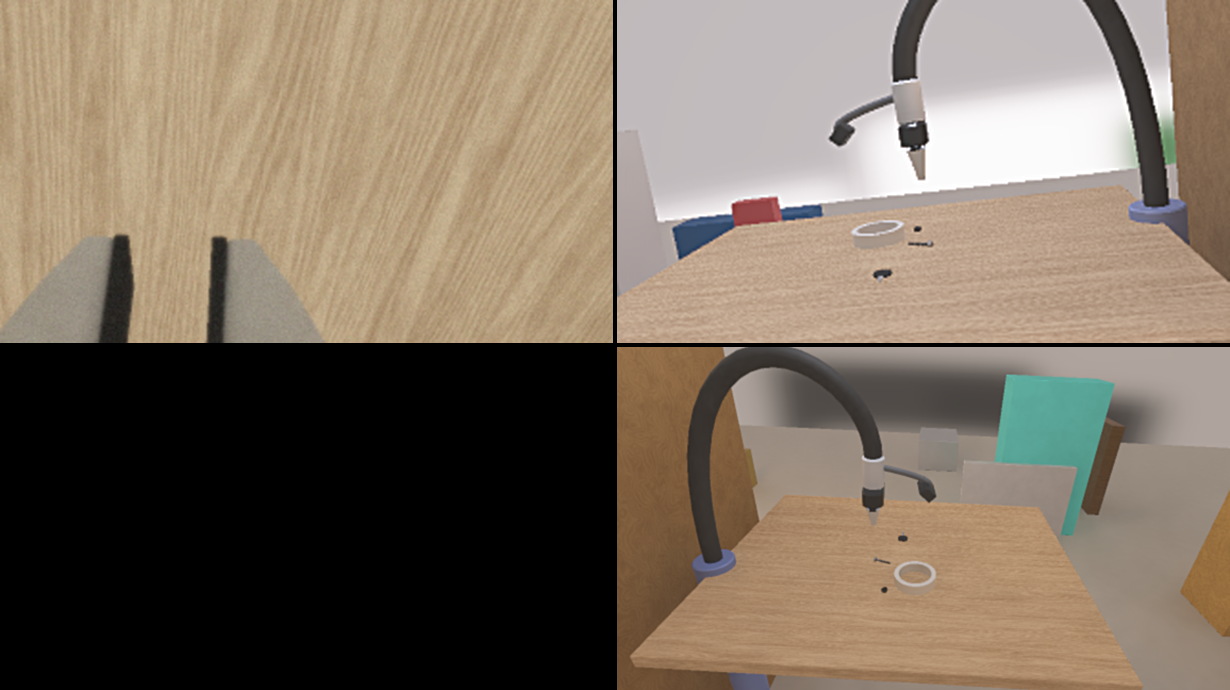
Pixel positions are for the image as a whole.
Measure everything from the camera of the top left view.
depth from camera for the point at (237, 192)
29.7 cm
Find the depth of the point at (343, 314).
34.6 cm
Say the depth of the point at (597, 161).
28.5 cm
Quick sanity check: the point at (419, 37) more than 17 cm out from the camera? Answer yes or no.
Yes
